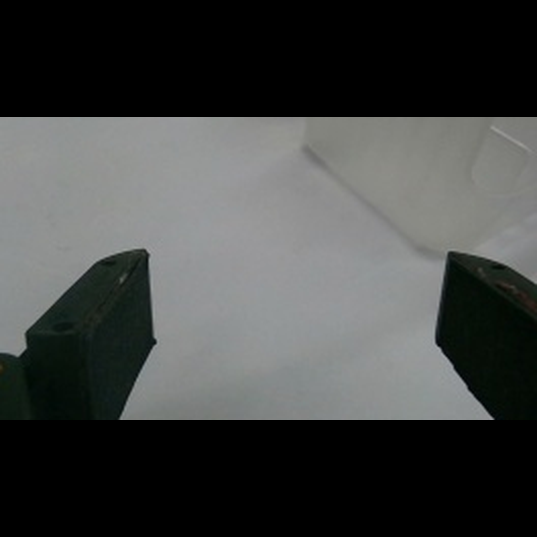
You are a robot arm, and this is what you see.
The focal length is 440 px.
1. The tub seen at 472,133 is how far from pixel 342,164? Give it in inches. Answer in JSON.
{"answer_in": 3.5}
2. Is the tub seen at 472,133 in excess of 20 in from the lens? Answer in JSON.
{"answer": false}
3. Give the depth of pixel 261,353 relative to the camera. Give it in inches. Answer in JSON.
{"answer_in": 7.4}
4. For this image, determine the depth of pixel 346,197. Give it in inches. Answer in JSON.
{"answer_in": 10.3}
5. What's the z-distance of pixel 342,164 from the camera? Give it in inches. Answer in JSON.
{"answer_in": 10.4}
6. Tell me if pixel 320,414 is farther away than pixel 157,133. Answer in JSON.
{"answer": false}
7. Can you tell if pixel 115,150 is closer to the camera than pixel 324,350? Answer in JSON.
{"answer": false}
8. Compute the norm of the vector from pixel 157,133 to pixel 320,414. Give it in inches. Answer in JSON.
{"answer_in": 7.9}
